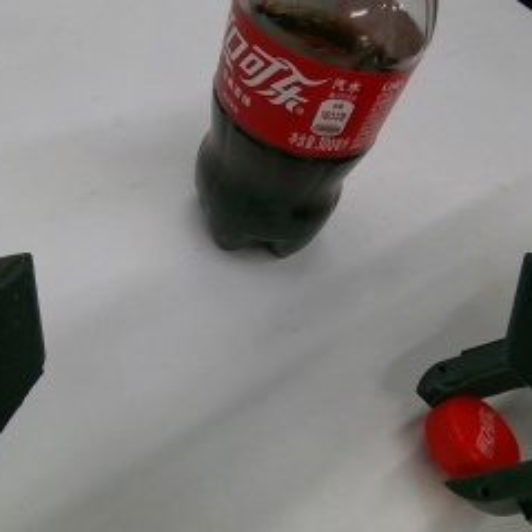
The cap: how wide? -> 0.03 metres
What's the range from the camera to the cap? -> 0.16 metres
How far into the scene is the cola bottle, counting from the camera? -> 0.15 metres
